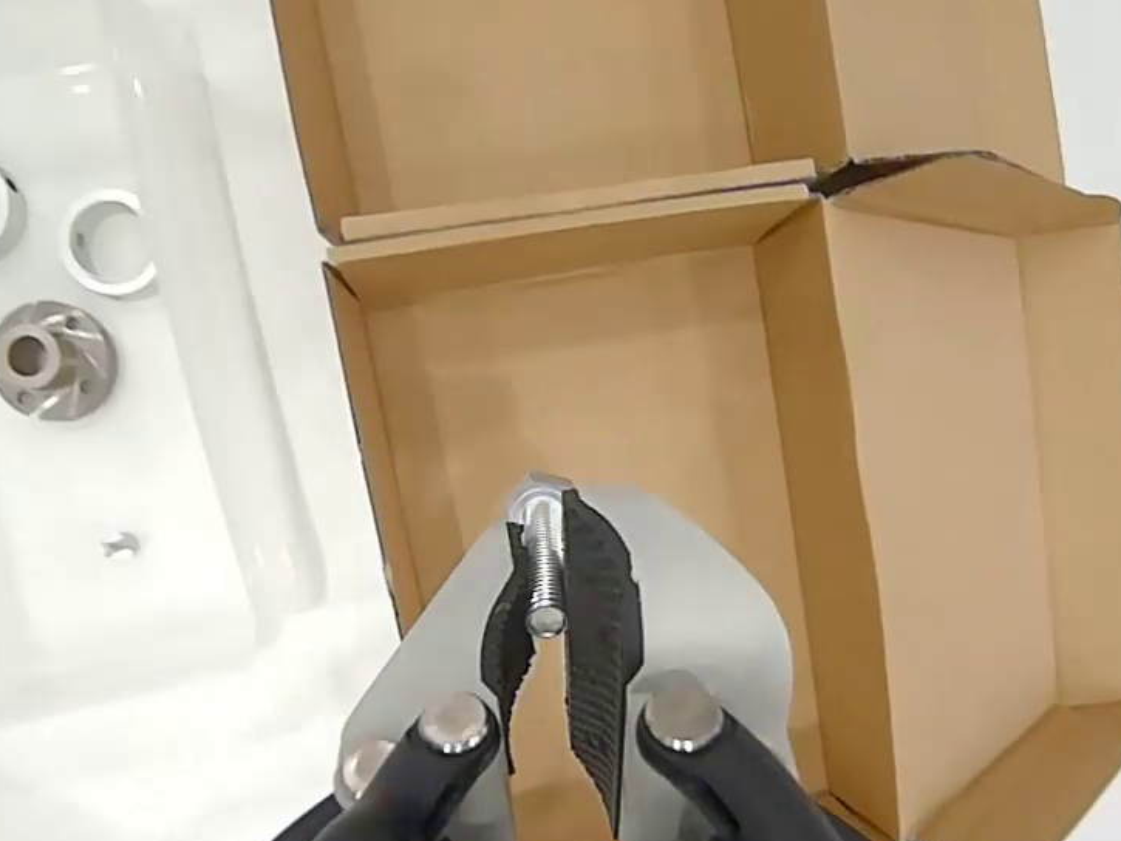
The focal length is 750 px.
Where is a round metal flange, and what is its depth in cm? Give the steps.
Pixel: (53, 360)
Edges: (53, 302), (53, 419)
Size in pixels = 419 - 302 = 117 px
Physical size ~ 5.4 cm
Distance = focal length * physical size / size in pixels = 750 * 5.4 / 117 = 34.6 cm
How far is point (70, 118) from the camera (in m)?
0.341
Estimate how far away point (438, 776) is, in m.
0.083
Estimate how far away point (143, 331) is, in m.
0.355
